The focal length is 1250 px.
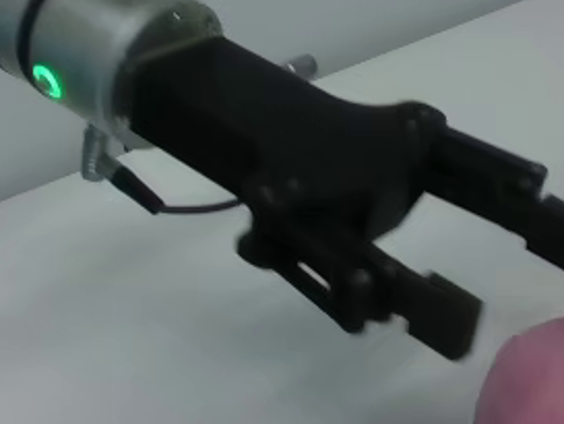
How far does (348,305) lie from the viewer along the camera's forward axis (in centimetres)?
34.7

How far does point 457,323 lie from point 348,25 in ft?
1.90

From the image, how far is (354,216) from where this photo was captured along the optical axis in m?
0.36

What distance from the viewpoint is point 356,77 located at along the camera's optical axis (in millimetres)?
853

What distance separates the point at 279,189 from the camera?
1.176ft

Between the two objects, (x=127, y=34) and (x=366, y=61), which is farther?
(x=366, y=61)

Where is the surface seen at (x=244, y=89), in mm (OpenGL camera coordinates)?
(-11, 38, -383)

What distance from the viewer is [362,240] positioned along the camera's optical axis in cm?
35.7

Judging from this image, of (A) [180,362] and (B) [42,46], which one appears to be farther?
(A) [180,362]

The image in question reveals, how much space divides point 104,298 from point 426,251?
6.53 inches

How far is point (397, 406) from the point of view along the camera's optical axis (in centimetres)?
46.6

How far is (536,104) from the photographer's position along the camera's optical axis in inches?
28.07

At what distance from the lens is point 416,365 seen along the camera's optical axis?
0.49m

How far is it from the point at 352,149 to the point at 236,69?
0.160ft

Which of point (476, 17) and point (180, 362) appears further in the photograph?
point (476, 17)

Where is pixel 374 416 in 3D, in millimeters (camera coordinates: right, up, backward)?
(34, -75, -465)

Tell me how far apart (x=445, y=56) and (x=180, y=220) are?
24.6cm

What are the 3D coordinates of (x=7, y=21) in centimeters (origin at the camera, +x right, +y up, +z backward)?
(-9.2, 6.4, -41.6)

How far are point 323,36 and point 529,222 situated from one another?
0.52 m

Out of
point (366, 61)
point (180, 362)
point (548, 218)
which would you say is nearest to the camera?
point (548, 218)

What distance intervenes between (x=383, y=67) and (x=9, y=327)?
0.34 m

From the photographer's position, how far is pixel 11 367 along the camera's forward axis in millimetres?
588

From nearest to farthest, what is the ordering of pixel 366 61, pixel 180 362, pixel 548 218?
pixel 548 218 → pixel 180 362 → pixel 366 61
